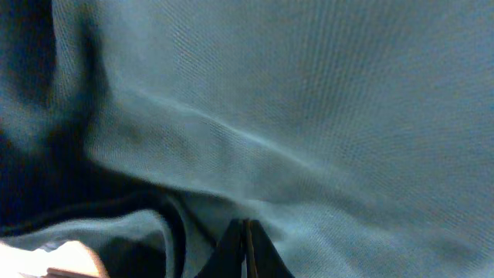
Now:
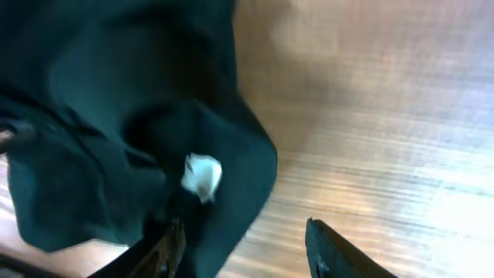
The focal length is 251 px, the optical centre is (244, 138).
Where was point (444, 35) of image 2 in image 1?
out of view
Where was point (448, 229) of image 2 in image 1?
out of view
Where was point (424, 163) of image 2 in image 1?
out of view
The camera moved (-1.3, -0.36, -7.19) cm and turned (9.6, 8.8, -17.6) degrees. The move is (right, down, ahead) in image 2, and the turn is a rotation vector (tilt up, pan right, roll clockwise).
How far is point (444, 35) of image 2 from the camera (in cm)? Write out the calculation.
Match in image 1: out of view, so can't triangulate
Depth by eye ≈ 12.0 cm
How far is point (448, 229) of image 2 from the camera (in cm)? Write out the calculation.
Match in image 1: out of view, so can't triangulate
Depth by eye ≈ 15.2 cm
